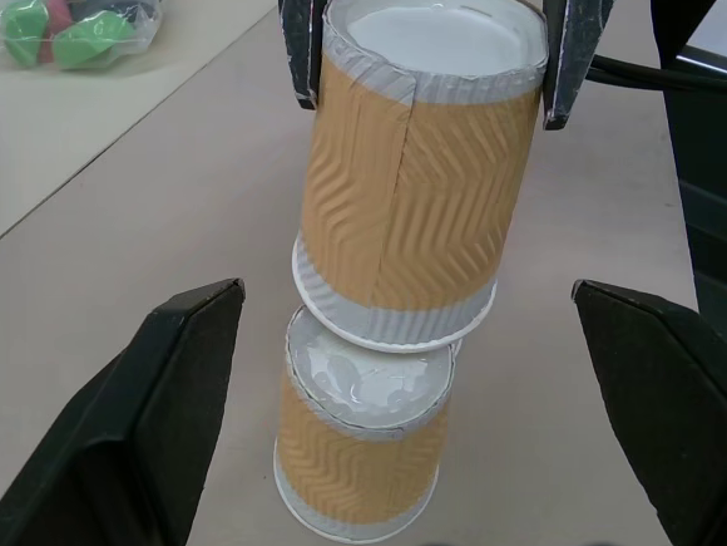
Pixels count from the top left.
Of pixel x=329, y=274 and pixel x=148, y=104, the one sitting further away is pixel x=148, y=104.
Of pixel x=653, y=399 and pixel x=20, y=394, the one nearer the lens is pixel x=653, y=399.
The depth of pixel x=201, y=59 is 0.42m.
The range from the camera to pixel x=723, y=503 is 0.06m.
